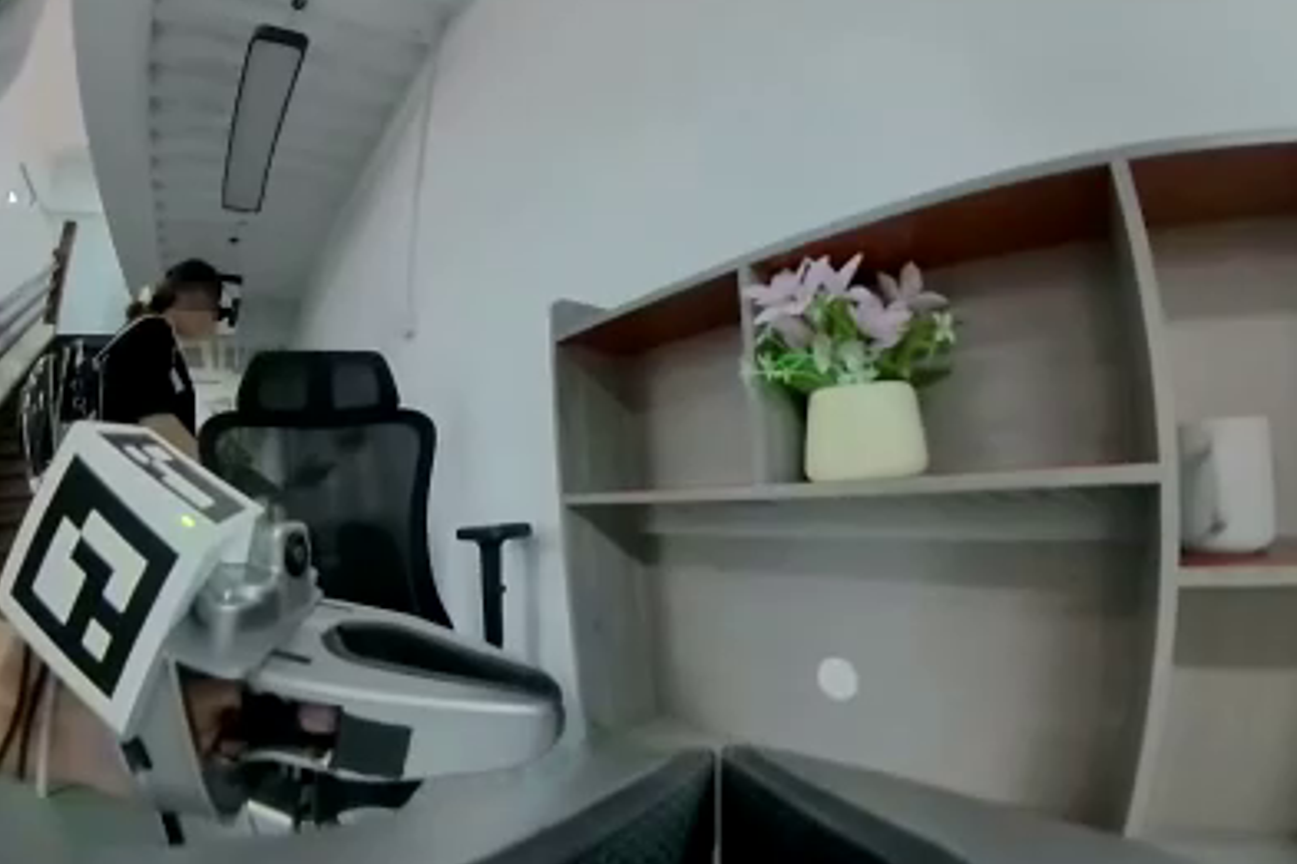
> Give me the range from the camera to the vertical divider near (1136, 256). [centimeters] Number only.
24.1
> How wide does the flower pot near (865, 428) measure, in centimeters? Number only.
9.0
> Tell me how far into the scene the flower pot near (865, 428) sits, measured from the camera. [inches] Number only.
14.9
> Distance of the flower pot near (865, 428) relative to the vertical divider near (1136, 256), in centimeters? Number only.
22.5
